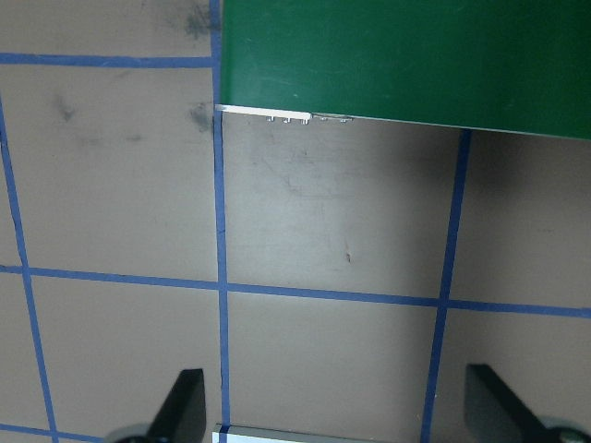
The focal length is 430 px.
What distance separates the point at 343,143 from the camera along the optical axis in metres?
0.423

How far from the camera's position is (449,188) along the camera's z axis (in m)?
0.424

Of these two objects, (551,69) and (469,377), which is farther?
(551,69)

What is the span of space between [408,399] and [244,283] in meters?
0.234

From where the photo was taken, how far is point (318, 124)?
421 mm

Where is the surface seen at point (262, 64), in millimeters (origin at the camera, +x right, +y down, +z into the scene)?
(-29, -125, 342)

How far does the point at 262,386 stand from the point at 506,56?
1.402 ft

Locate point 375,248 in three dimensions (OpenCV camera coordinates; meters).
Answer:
(0.080, 0.030, 0.450)

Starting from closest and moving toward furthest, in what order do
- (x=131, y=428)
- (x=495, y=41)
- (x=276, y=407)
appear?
(x=495, y=41) < (x=276, y=407) < (x=131, y=428)

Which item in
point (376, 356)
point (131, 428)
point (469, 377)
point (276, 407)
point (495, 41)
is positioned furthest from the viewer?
point (131, 428)

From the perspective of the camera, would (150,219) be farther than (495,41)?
Yes

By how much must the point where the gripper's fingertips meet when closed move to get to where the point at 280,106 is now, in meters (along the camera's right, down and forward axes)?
(-0.028, -0.151, 0.187)

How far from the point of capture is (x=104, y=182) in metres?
0.466

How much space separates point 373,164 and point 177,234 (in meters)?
0.225

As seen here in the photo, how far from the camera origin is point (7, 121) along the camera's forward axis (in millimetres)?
459

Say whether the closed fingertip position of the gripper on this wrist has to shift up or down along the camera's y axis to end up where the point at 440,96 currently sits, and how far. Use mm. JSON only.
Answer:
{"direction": "up", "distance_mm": 156}

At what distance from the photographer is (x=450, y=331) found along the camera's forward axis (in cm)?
46.6

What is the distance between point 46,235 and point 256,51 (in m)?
0.337

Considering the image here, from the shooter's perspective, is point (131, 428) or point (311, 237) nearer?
point (311, 237)

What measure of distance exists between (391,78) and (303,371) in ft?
1.119

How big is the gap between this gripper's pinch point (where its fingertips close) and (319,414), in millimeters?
398

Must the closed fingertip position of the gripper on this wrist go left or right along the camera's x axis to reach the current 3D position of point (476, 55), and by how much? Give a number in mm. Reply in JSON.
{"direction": "right", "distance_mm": 124}

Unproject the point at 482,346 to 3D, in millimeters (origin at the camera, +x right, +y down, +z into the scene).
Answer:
(200, 138, 467)

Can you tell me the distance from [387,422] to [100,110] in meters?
0.478

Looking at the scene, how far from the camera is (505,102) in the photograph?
0.330m

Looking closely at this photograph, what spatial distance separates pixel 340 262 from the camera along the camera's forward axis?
459mm

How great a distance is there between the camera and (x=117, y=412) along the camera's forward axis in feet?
1.817
